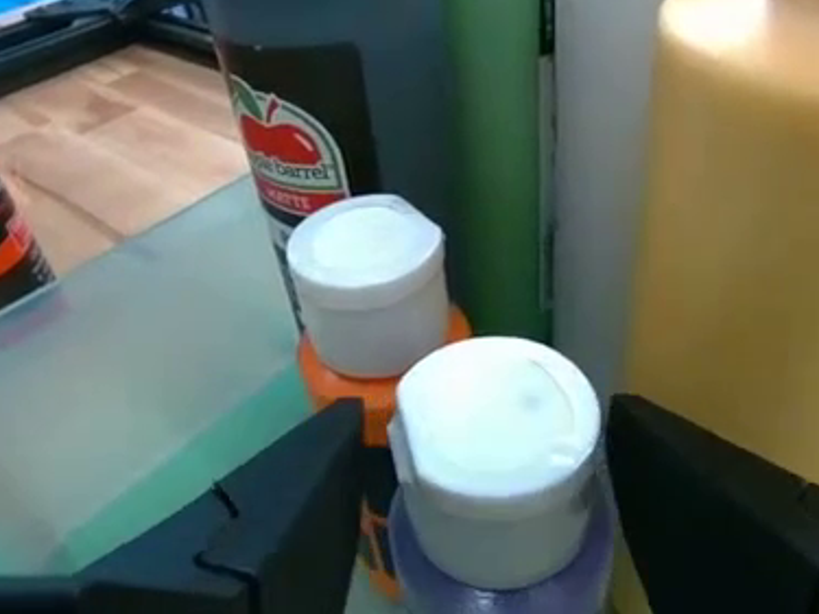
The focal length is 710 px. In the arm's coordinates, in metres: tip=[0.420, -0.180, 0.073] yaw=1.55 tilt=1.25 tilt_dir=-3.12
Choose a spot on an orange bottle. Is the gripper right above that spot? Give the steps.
Orange bottle: at (370, 282)
Going straight down, the gripper lands at: (503, 429)
Error right in the image ≈ -0.017 m
Error up in the image ≈ 0.018 m
Image right, in the arm's axes = (cos(yaw), sin(yaw)) = (cos(1.55), sin(1.55)) = (0.021, 1.000)
Image up, in the arm's axes = (-sin(yaw), cos(yaw)) = (-1.000, 0.021)
Move = error right · image right + error up · image up = -0.017 · (0.021, 1.000) + 0.018 · (-1.000, 0.021) = (-0.018, -0.017) m
Target = tip + move = (0.420, -0.180) + (-0.018, -0.017) = (0.402, -0.197) m
Length of the move = √((-0.018)² + (-0.017)²) = 0.025 m
Lined up (within 0.02 m)? 0.025 ≥ 0.02, so no
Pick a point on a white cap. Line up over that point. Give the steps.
White cap: at (492, 449)
Going straight down, the gripper lands at: (503, 429)
Error right in the image ≈ -0.001 m
Error up in the image ≈ -0.018 m
Image right, in the arm's axes = (cos(yaw), sin(yaw)) = (cos(1.55), sin(1.55)) = (0.021, 1.000)
Image up, in the arm's axes = (-sin(yaw), cos(yaw)) = (-1.000, 0.021)
Move = error right · image right + error up · image up = -0.001 · (0.021, 1.000) + (-0.018) · (-1.000, 0.021) = (0.018, -0.001) m
Target = tip + move = (0.420, -0.180) + (0.018, -0.001) = (0.438, -0.181) m
Length of the move = √(0.018² + (-0.001)²) = 0.018 m
Lined up before the move (within 0.02 m)? 0.018 < 0.02, so yes
